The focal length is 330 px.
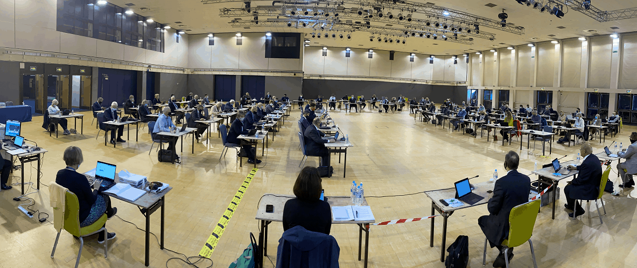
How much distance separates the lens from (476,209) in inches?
222

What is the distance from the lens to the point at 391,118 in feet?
72.2

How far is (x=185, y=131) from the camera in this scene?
8501mm

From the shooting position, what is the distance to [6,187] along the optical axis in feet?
18.6

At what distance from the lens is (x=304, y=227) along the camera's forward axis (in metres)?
2.47

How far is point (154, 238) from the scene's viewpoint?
4.19 m

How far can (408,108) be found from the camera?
32468 millimetres

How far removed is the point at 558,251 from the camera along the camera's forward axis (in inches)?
170

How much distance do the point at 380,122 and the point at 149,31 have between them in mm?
16706

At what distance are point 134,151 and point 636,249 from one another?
10645 millimetres

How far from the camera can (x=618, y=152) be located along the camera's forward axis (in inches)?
289

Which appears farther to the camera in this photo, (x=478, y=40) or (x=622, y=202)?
(x=478, y=40)

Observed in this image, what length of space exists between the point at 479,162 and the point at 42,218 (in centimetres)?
977

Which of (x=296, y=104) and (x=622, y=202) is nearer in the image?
(x=622, y=202)

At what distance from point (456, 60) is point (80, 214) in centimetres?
3952

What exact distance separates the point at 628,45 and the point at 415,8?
1497 cm

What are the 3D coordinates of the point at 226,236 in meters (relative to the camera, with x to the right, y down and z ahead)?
(-1.23, 1.36, 4.38)

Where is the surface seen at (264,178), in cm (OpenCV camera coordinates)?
(-121, 97, 722)

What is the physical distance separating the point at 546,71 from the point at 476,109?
8.00 meters

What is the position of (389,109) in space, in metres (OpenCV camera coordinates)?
(6.03, -2.15, 28.13)

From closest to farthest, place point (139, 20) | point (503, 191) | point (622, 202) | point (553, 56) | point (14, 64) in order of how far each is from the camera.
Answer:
point (503, 191)
point (622, 202)
point (14, 64)
point (139, 20)
point (553, 56)

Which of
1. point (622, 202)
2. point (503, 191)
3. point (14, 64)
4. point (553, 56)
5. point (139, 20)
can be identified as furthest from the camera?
point (553, 56)
